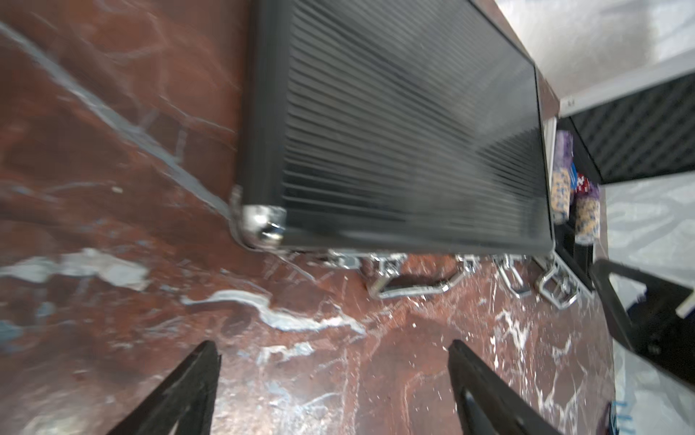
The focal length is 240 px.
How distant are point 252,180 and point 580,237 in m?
0.56

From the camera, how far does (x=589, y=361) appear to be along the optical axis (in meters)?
0.46

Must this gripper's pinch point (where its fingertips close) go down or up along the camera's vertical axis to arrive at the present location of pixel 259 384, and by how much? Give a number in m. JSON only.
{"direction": "down", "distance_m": 0.044}

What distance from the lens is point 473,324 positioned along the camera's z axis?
0.887ft

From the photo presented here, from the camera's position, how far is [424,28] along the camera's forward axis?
0.16 meters

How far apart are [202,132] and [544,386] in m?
0.51

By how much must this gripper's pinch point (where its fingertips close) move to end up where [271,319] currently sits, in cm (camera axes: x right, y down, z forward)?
(-4.7, 1.0, 5.9)

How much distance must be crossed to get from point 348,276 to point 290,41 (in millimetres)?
144

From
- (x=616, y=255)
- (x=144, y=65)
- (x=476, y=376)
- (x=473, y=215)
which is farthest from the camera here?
(x=616, y=255)

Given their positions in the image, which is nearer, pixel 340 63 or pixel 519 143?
pixel 340 63

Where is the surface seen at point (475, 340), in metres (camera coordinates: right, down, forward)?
(0.144, 0.128, 0.270)

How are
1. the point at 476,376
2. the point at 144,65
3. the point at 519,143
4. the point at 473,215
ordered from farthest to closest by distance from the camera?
the point at 519,143
the point at 473,215
the point at 144,65
the point at 476,376

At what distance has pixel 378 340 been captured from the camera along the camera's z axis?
0.20 meters

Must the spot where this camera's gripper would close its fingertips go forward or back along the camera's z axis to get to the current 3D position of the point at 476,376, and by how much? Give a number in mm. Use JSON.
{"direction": "back", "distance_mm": 20}

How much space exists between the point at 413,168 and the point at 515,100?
0.554 ft

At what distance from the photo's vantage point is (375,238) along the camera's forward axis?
123 mm

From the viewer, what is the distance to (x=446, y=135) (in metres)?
0.16

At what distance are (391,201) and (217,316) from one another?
0.12 m

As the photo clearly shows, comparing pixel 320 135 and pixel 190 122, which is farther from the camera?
pixel 190 122

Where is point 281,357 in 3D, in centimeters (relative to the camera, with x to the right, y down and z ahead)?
(-4.1, 8.4, 15.5)

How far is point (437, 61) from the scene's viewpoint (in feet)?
0.55

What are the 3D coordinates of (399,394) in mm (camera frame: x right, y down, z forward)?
(45, 140, 205)

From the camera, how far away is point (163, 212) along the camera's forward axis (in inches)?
5.08

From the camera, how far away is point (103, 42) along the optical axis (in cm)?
12.2

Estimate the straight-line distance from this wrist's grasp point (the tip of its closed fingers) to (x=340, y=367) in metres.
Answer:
0.10

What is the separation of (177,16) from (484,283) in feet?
1.16
